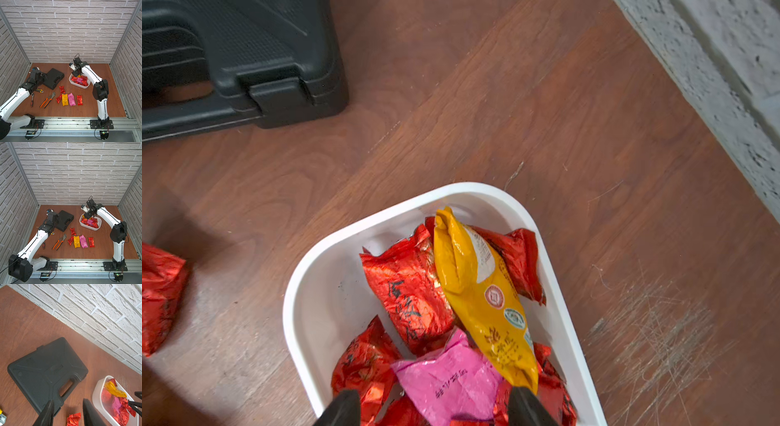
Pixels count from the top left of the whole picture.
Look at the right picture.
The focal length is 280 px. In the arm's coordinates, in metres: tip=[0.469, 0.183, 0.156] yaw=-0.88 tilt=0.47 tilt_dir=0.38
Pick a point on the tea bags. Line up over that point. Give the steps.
Tea bags: pixel (408, 286)
Spot straight below the gripper: (415, 320)
Error right in the image ≈ -0.005 m
Error up in the image ≈ 0.022 m
Image right, in the arm's axes = (cos(yaw), sin(yaw)) = (cos(-0.88), sin(-0.88)) = (0.637, -0.771)
Image up, in the arm's axes = (-sin(yaw), cos(yaw)) = (0.771, 0.637)
Move = error right * image right + error up * image up = -0.005 * (0.637, -0.771) + 0.022 * (0.771, 0.637) = (0.014, 0.018) m
Target = tip + move = (0.469, 0.183) + (0.014, 0.018) = (0.483, 0.201) m
Distance to move = sqrt(0.014^2 + 0.018^2) = 0.023 m
Lined up already (within 0.02 m)? 0.023 >= 0.02, so no
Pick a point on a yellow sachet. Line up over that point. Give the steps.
Yellow sachet: pixel (485, 299)
Spot straight below the gripper: (415, 320)
Error right in the image ≈ 0.041 m
Error up in the image ≈ 0.019 m
Image right, in the arm's axes = (cos(yaw), sin(yaw)) = (cos(-0.88), sin(-0.88)) = (0.637, -0.771)
Image up, in the arm's axes = (-sin(yaw), cos(yaw)) = (0.771, 0.637)
Move = error right * image right + error up * image up = 0.041 * (0.637, -0.771) + 0.019 * (0.771, 0.637) = (0.041, -0.020) m
Target = tip + move = (0.469, 0.183) + (0.041, -0.020) = (0.510, 0.163) m
Distance to move = sqrt(0.041^2 + (-0.020)^2) = 0.046 m
Lined up already (within 0.02 m)? 0.046 >= 0.02, so no
